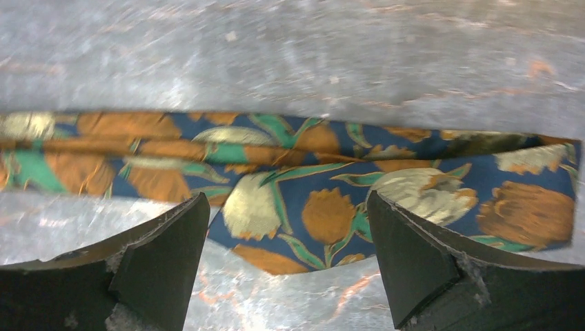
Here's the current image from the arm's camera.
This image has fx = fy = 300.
If I'm looking through this camera, how far away is the spot at [439, 123]? Measure in cm. Tell me briefly.
Answer: 20.8 cm, roughly.
For this image, is the camera closer to the spot at [472, 263] or not, when compared with the spot at [448, 224]? (yes/no)
Answer: yes
I'm wondering how far the spot at [335, 212] is from the spot at [405, 132]. Measure in cm. Tell me briefly.
Answer: It comes to 7.4 cm.
Say whether the spot at [192, 190] is located less than 10 cm from the camera that shot this. (yes/no)
Answer: no
How far from the camera would you say the spot at [405, 132] is? Measure in cm. Tell me briefly.
Answer: I'd estimate 20.5 cm.
Judge whether the spot at [352, 103] lies more than 13 cm away from the camera. (yes/no)
Answer: yes
Distance of the spot at [335, 212] from camera < 40 cm? (yes/no)
Answer: yes
